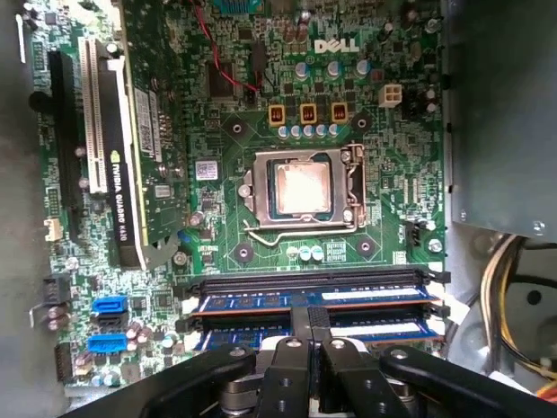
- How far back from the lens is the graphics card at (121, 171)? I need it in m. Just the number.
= 0.144
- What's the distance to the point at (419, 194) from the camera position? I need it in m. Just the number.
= 0.217
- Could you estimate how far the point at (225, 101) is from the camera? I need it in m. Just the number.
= 0.212
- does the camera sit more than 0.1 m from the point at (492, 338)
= yes
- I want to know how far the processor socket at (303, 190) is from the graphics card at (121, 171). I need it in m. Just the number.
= 0.103
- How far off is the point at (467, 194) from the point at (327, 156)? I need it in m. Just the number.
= 0.086
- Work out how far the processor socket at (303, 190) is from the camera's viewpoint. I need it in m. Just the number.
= 0.211
